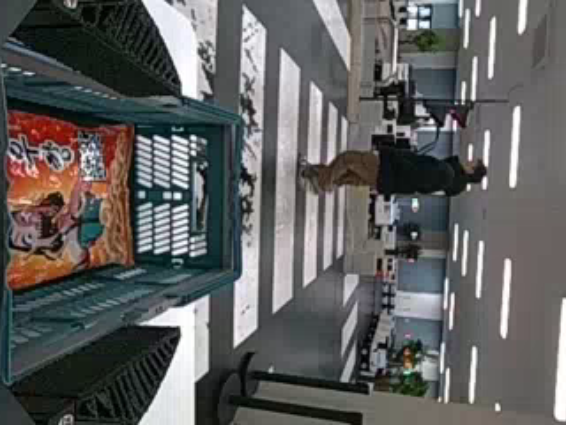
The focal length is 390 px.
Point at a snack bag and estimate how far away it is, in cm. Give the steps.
Pixel: (68, 160)
Endpoints: (69, 123), (69, 273)
Apparent span = 273 - 123 = 150 px
True span ≈ 14.8 cm
Depth = focal length * true span / apparent span = 390 * 14.8 / 150 = 38.5 cm
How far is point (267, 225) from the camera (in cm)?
308.9
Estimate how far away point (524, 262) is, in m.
5.30
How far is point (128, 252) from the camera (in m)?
0.47
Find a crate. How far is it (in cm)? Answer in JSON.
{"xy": [61, 314], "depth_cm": 30.8}
